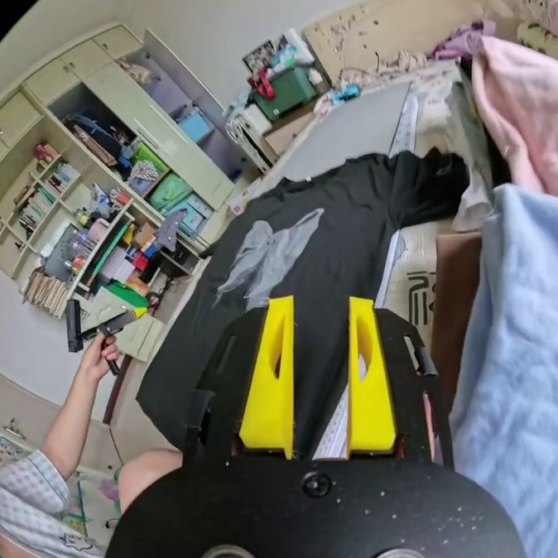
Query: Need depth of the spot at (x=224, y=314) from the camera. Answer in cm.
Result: Approx. 46.9 cm.
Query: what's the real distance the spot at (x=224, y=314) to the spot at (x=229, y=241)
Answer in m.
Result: Approx. 0.316 m.
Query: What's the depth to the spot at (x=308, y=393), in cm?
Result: Approx. 25.0 cm.
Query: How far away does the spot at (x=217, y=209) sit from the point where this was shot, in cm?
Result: Approx. 267.6 cm.
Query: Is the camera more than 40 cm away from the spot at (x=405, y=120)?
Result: Yep.
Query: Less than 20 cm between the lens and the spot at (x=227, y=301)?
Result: Nope.
